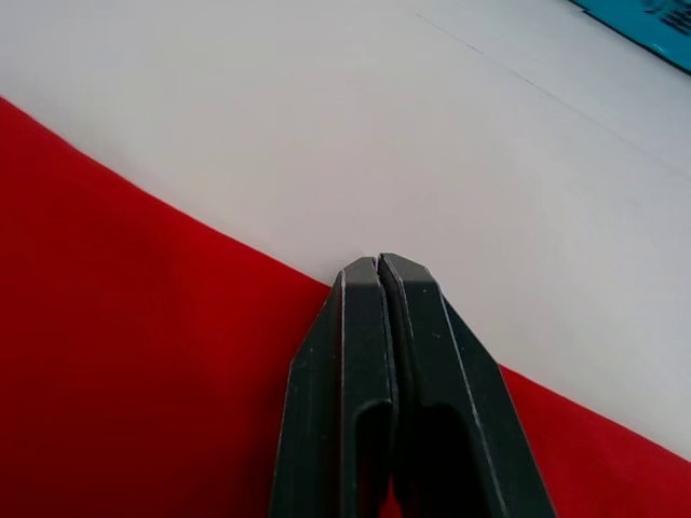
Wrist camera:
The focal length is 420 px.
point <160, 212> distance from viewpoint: 9.7 centimeters.
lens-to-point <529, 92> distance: 19.9 centimeters.
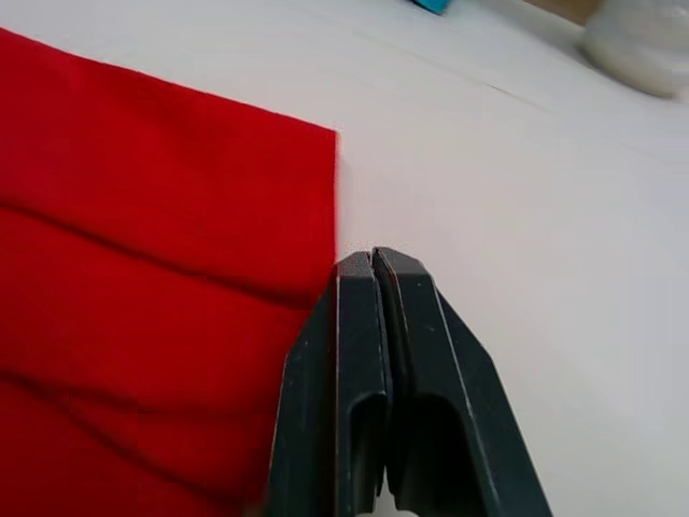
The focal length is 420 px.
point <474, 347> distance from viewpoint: 6.4 centimeters.
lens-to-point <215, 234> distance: 10.1 centimeters.
